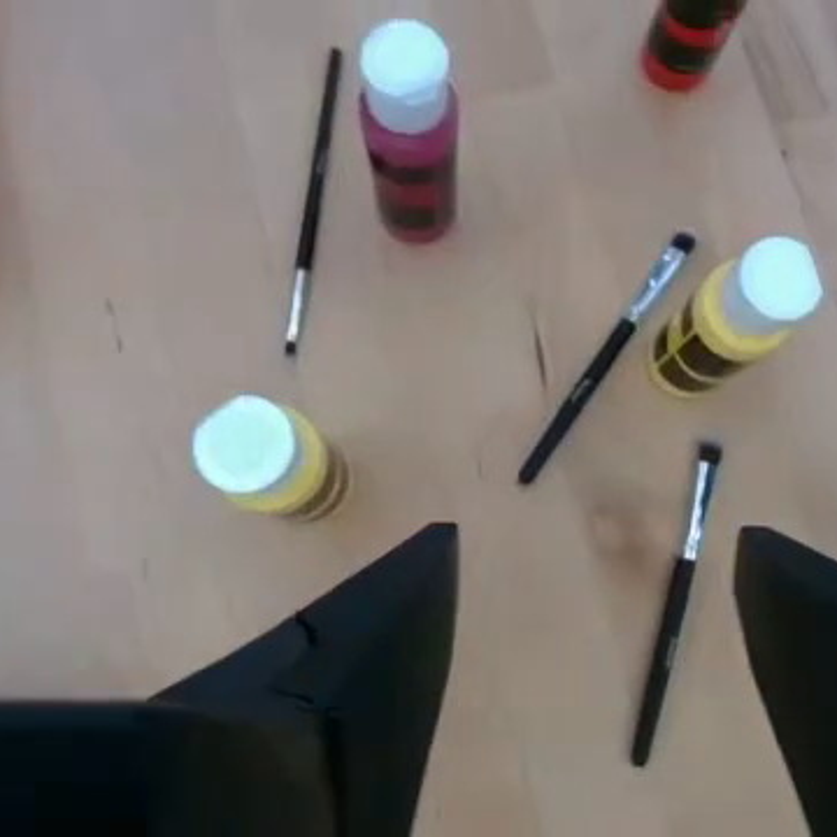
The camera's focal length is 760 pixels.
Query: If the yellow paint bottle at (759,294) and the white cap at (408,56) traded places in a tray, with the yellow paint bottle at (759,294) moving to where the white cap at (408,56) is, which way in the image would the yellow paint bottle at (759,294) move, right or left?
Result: left
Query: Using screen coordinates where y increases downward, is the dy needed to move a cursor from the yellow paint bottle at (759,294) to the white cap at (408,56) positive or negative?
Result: negative
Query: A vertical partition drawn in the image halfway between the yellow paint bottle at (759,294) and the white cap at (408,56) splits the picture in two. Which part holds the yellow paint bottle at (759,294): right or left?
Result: right
